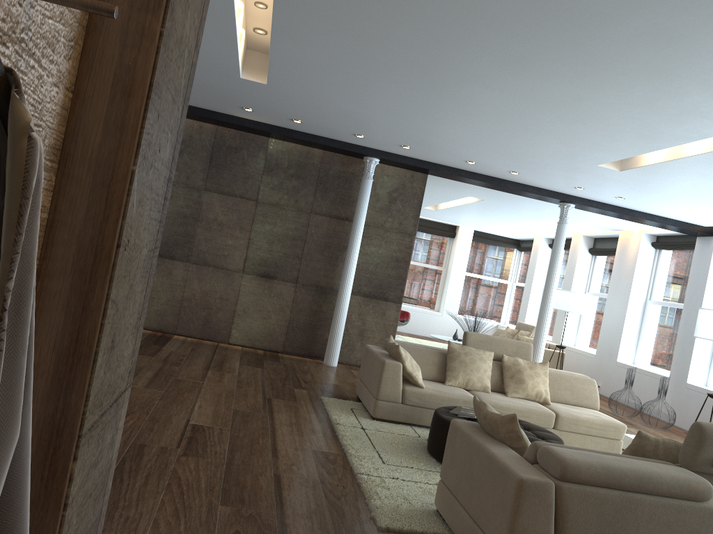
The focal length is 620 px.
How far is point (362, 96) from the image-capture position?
5.93m

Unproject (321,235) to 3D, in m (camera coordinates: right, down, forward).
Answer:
(-0.49, -0.44, 8.64)

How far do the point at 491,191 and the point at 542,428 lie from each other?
534cm

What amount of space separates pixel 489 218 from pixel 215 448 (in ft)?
33.4

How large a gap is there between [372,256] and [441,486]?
529 centimetres

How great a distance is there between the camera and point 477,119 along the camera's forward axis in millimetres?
5927

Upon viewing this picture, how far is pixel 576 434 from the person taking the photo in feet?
19.8

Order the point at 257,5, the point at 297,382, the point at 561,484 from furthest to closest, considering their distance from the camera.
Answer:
the point at 297,382
the point at 257,5
the point at 561,484

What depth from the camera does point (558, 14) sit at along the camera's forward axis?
348 centimetres

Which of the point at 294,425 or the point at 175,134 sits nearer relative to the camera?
the point at 175,134

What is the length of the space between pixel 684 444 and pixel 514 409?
2.75 meters

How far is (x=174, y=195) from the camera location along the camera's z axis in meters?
8.30

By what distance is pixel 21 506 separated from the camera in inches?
26.1

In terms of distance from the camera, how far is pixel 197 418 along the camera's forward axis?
4726mm

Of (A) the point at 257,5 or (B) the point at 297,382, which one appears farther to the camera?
(B) the point at 297,382

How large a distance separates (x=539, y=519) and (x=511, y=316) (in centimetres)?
1393

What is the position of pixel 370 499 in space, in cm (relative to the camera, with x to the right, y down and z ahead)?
(8, 140, 370)

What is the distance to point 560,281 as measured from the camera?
560 inches

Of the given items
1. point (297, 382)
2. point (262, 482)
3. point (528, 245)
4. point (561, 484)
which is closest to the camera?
point (561, 484)

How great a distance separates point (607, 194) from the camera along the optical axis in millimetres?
8202

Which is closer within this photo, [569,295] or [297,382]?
[297,382]

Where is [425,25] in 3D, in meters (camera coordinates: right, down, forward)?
(0.45, -1.56, 3.99)

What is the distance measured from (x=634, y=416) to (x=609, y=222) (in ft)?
10.7
